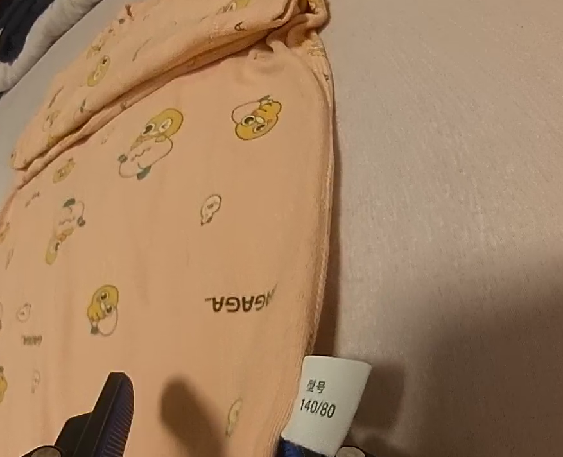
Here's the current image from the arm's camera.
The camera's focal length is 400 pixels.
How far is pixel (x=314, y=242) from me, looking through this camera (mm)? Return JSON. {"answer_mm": 110}
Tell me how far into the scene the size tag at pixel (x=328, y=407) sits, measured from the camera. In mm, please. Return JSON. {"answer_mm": 79}
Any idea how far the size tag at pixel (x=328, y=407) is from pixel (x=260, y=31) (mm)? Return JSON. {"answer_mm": 147}
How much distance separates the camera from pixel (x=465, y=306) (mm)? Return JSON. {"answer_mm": 85}
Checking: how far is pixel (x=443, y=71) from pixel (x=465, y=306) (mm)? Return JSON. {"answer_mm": 78}
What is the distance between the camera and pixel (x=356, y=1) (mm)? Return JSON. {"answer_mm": 160}
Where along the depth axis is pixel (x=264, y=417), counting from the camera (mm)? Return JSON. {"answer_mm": 91}
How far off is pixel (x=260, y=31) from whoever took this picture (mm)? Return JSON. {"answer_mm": 158}
